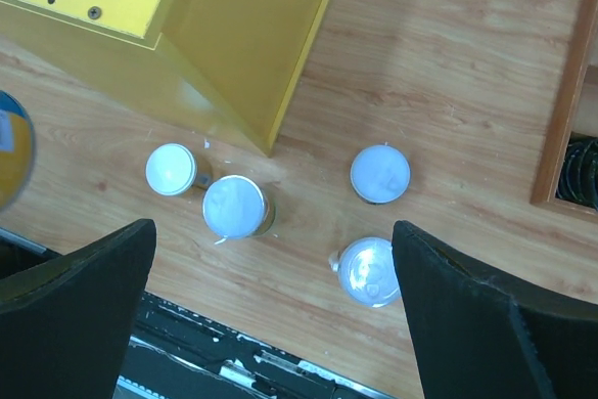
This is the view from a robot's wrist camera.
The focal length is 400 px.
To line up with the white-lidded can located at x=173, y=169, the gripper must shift left.
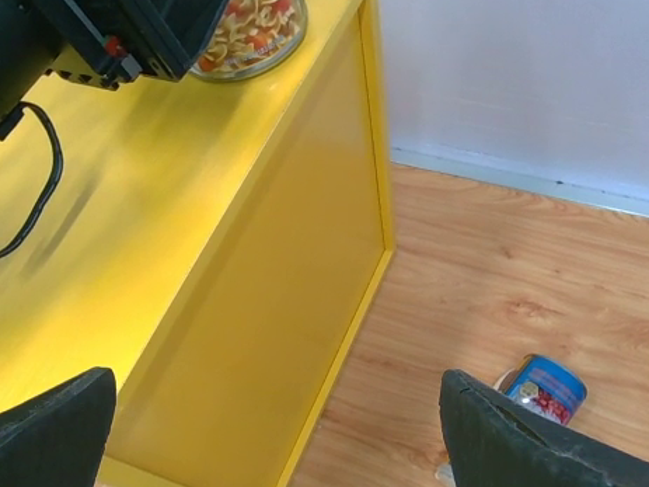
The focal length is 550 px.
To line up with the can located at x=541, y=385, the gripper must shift right.
